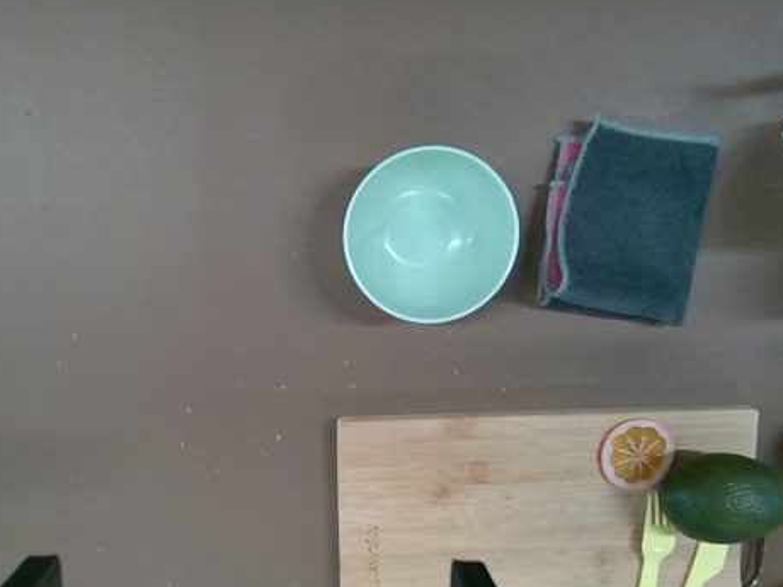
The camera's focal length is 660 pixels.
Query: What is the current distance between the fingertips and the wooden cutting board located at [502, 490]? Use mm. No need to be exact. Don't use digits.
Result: Three hundred ninety-five millimetres.
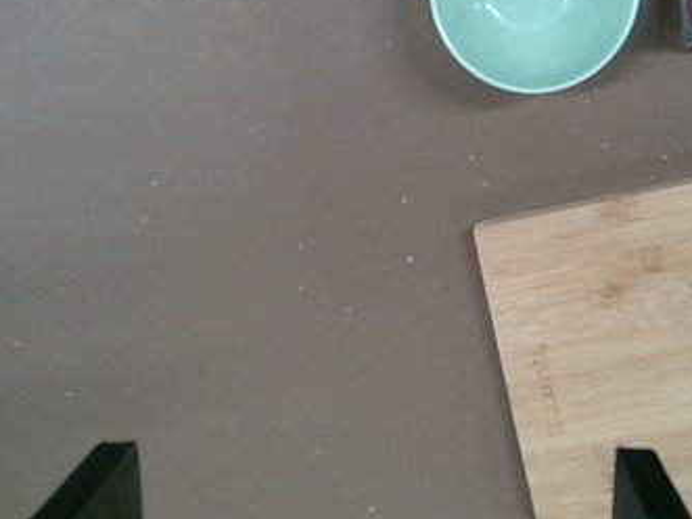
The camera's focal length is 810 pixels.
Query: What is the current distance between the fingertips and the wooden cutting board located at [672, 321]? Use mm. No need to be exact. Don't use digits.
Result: Four hundred eight millimetres.
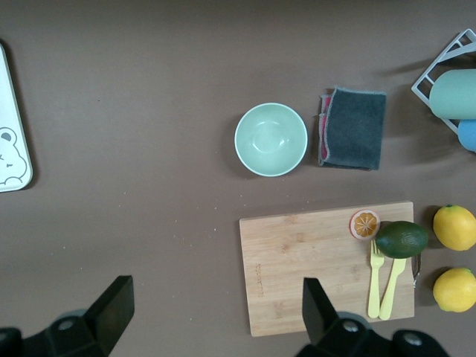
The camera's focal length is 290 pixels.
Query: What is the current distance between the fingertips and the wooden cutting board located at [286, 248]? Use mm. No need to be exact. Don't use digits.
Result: Three hundred ninety-one millimetres.
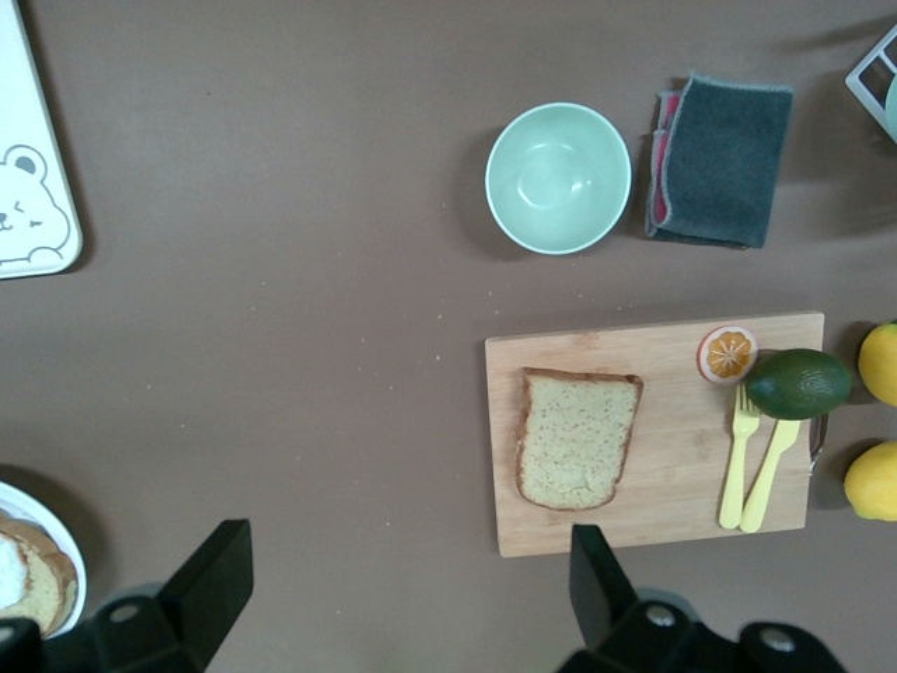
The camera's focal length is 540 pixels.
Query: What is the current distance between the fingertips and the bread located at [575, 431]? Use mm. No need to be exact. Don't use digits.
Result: Three hundred seventy-nine millimetres.
